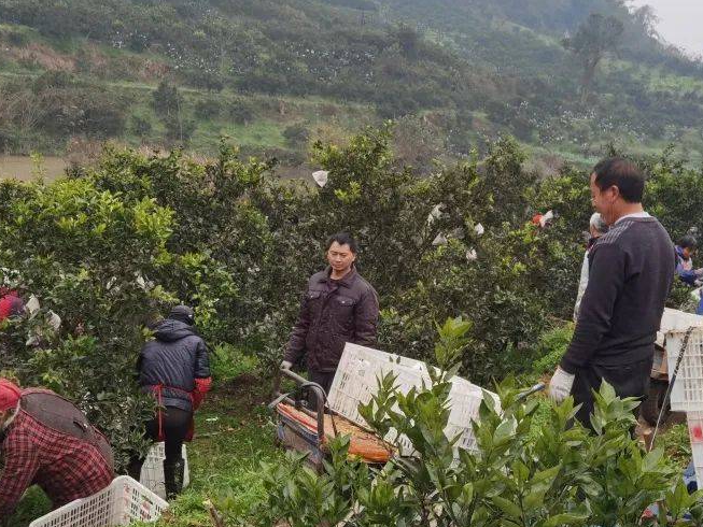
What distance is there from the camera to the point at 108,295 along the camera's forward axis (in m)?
5.31

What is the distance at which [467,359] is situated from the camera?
7188 mm

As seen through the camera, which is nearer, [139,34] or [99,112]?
[99,112]

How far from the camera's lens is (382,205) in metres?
7.34

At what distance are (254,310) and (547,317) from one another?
132 inches

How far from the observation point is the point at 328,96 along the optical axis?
39.9 meters

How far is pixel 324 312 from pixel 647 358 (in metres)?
2.25

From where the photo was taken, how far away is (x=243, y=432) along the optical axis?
24.0ft

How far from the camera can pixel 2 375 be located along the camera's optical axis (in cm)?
477

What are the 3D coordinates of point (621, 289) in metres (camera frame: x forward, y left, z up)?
(3.42, -1.14, -0.11)

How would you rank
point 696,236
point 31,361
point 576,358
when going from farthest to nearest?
point 696,236 → point 31,361 → point 576,358

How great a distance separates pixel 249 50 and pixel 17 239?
1520 inches

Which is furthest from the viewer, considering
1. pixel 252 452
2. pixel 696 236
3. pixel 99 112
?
pixel 99 112

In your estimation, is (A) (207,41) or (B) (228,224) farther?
(A) (207,41)

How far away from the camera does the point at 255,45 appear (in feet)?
142

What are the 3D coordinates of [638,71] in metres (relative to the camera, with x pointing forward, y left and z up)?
(60.59, -21.75, 14.55)

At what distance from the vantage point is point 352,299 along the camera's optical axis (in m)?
5.16

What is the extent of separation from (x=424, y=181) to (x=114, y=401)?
384 cm

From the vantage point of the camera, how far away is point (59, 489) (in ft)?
14.7

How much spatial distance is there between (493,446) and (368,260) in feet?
18.9

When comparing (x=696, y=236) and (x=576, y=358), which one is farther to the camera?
(x=696, y=236)

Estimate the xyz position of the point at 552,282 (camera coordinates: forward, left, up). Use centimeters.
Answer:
(1155, -285, -27)

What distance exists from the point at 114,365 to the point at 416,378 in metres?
2.00
